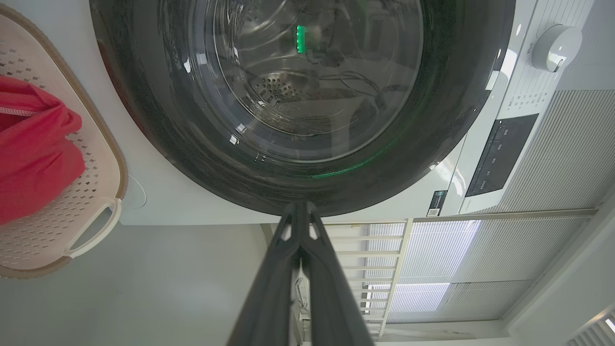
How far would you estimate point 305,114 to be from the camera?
391 mm

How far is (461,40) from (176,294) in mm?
960

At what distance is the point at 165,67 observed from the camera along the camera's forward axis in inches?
11.61

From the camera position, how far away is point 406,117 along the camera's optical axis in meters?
0.343

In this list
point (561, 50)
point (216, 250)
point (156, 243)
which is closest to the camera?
point (561, 50)

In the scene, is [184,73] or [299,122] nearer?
[184,73]

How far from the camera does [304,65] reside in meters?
0.352

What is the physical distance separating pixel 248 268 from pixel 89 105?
127.7 cm

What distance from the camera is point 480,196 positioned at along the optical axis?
46.3 centimetres

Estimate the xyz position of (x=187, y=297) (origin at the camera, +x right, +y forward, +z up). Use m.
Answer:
(-0.435, 0.823, -0.399)

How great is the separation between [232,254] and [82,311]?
80.2cm

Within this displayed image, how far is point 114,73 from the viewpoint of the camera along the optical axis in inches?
11.55

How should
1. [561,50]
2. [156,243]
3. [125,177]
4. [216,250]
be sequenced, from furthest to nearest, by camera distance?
1. [216,250]
2. [156,243]
3. [125,177]
4. [561,50]

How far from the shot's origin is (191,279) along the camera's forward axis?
2.833ft

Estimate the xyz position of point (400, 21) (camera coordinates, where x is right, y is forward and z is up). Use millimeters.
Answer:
(115, 290, 207)

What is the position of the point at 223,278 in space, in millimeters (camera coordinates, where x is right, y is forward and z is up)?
(-412, 1116, -448)

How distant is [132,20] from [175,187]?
28.0cm

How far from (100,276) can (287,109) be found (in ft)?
1.810

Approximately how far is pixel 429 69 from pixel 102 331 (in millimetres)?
804

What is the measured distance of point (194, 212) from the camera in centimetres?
49.3

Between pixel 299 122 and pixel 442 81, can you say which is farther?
pixel 299 122

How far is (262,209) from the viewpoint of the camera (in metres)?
0.422

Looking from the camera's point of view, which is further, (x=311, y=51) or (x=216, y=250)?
(x=216, y=250)
